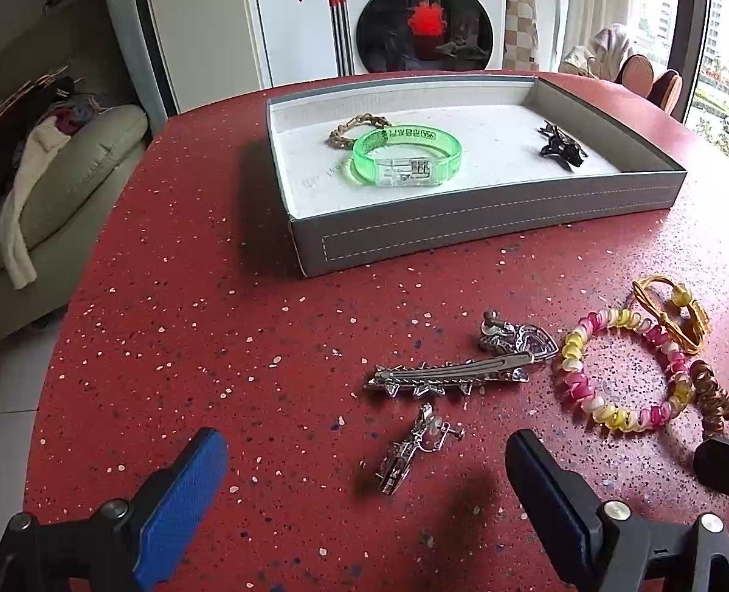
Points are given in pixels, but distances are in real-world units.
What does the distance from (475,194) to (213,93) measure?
1.02 metres

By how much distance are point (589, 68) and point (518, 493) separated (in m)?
1.24

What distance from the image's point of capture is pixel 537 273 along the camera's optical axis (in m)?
0.18

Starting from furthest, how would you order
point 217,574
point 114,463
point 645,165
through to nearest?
1. point 645,165
2. point 114,463
3. point 217,574

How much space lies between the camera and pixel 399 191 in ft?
0.74

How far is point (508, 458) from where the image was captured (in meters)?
0.10

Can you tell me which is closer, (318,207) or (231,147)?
(318,207)

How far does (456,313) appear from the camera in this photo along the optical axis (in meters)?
0.16

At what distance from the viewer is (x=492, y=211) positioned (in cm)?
18.1

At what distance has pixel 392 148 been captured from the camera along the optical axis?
268 millimetres

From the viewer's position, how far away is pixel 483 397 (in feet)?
0.44

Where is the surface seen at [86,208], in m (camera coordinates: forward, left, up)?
(0.701, 0.662, 0.225)

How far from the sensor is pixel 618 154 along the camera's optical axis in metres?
0.26

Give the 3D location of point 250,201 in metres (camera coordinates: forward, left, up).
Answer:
(0.245, 0.078, 0.066)

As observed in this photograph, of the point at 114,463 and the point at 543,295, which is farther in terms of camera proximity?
the point at 543,295

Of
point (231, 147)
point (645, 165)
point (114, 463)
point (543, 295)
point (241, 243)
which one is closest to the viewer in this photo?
point (114, 463)

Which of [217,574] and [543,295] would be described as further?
[543,295]

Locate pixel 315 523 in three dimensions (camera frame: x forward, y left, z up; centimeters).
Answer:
(10.9, 1.7, -7.6)

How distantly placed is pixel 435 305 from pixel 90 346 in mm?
189

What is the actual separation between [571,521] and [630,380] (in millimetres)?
101

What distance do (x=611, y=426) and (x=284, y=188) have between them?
0.18 m

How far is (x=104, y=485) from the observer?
4.62 inches

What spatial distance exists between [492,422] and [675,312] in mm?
133
